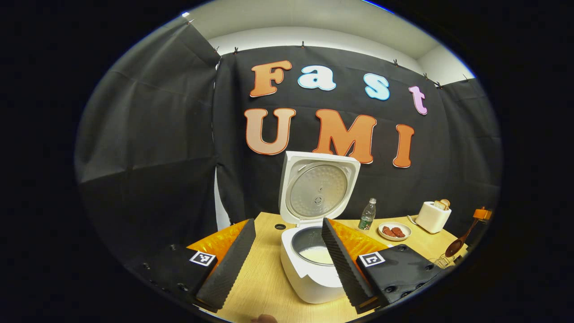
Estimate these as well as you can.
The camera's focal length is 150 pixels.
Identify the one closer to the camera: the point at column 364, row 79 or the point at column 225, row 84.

the point at column 364, row 79

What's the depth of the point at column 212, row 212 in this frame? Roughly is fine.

34 in

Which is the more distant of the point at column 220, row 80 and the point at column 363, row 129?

the point at column 220, row 80

